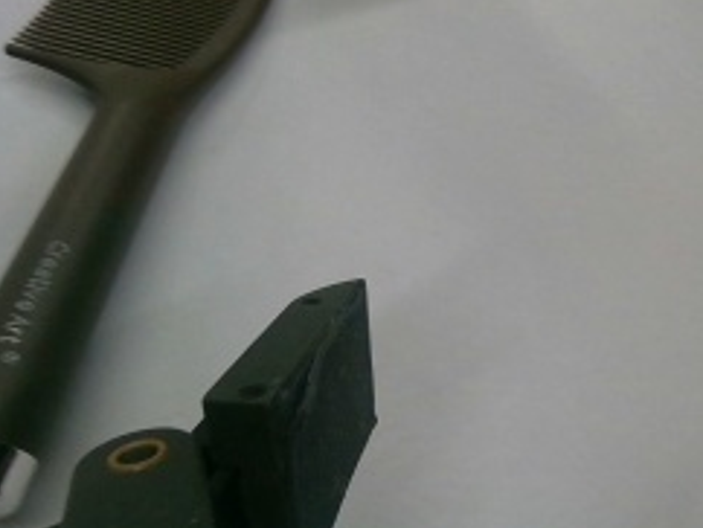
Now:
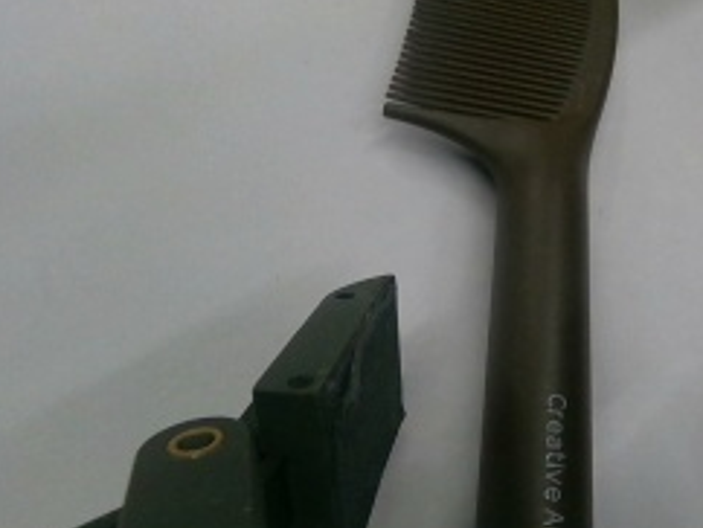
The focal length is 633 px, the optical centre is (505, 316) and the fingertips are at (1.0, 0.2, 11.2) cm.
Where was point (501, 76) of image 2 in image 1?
[132, 35]
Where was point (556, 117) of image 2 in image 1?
[171, 70]
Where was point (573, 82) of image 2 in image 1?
[201, 45]
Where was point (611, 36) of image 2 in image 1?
[251, 19]
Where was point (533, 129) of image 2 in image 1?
[143, 74]
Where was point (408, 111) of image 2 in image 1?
[29, 49]
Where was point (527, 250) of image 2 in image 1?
[93, 156]
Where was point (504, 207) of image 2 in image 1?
[94, 128]
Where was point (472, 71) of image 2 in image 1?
[105, 24]
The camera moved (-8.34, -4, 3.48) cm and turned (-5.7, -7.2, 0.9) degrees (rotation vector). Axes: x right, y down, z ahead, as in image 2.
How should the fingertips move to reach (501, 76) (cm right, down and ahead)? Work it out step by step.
Match in image 1: (132, 35)
Lens distortion: small
Without the rotation = (132, 35) rotated by (5.7, 7.2, -0.9) degrees = (213, -17)
Shift in x = 213 - 501 = -288 px
Pixels from centre = 213 - 505 = -292 px
Depth = (focal length * move right - pixels from centre * move ahead) / shift = (633 * (-8.34) - (-292) * 3.48) / (-288) = (-5279.22 - (-1016.16)) / (-288) = -4263.06 / (-288) = 14.8 cm
Right of the camera = (x - centre x) * depth / focal length = (501 - 505) * 14.8 / 633 = -0.1 cm
Down from the camera = (y - centre y) * depth / focal length = (76 - 316) * 14.8 / 633 = -5.6 cm
From the fingertips = (right, down, depth) - fingertips = (-0.1, -5.6, 14.8) - (1.0, 0.2, 11.2) = (-1.1, -5.8, 3.6) cm
If I closed now, would that point be between the fingertips? no
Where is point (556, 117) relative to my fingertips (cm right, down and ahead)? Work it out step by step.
Match in image 1: (171, 70)
Lens distortion: small
Without the rotation = (171, 70) rotated by (5.7, 7.2, -0.9) degrees = (251, 16)
Shift in x = 251 - 556 = -305 px
Pixels from centre = 251 - 505 = -254 px
Depth = (focal length * move right - pixels from centre * move ahead) / shift = (633 * (-8.34) - (-254) * 3.48) / (-305) = (-5279.22 - (-883.92)) / (-305) = -4395.3 / (-305) = 14.4 cm
Right of the camera = (x - centre x) * depth / focal length = (556 - 505) * 14.4 / 633 = 1.2 cm
Down from the camera = (y - centre y) * depth / focal length = (117 - 316) * 14.4 / 633 = -4.5 cm
From the fingertips = (right, down, depth) - fingertips = (1.2, -4.5, 14.4) - (1.0, 0.2, 11.2) = (0.2, -4.7, 3.2) cm
If I closed now, would that point be between the fingertips? no
